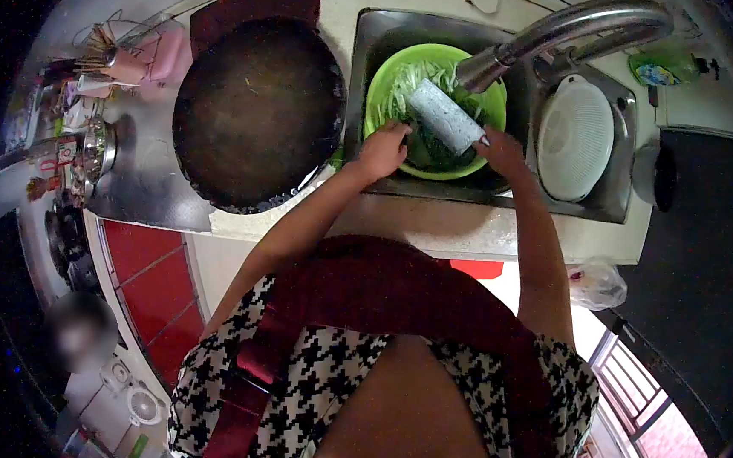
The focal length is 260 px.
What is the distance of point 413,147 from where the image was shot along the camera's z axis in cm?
55.1

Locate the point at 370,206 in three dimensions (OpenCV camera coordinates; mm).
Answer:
(7, -40, 474)

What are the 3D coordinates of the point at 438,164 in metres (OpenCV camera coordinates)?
(0.153, -0.140, 0.539)

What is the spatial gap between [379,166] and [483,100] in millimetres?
340

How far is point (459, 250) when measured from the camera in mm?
487

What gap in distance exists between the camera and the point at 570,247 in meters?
0.48

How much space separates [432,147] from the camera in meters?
0.53

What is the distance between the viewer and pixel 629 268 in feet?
1.47

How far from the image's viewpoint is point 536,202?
13.84 inches

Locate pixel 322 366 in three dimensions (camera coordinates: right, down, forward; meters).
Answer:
(-0.034, 0.100, 0.171)

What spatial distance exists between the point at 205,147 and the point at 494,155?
1.827 feet

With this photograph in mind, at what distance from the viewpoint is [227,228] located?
520 millimetres

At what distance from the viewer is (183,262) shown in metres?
1.24

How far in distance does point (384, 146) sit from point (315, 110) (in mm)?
132

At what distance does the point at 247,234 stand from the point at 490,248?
1.648 feet

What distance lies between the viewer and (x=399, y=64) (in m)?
0.49
